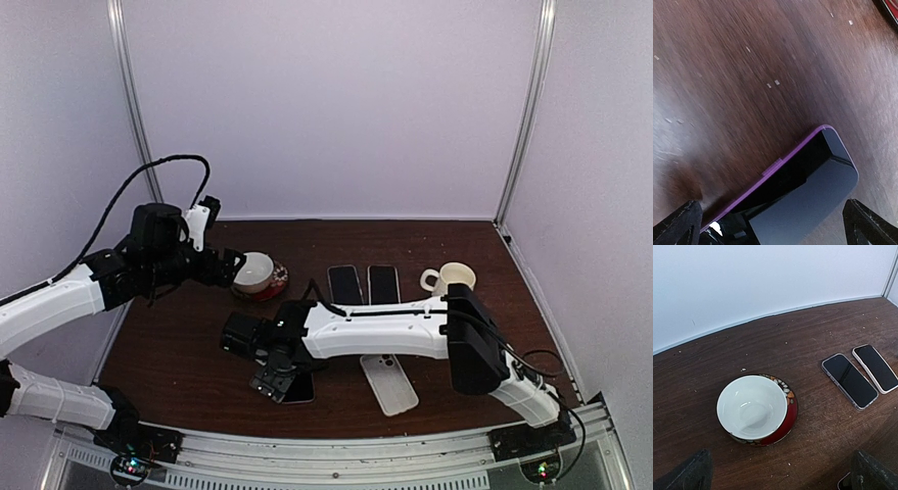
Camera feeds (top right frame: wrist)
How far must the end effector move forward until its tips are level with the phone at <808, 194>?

1.2 in

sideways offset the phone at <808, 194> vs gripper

right: 1.1 in

